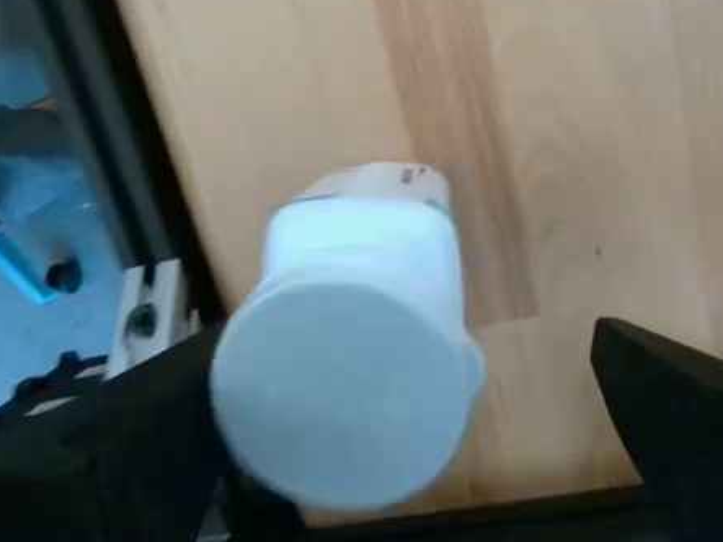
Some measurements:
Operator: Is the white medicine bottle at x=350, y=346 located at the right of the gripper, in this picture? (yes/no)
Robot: no
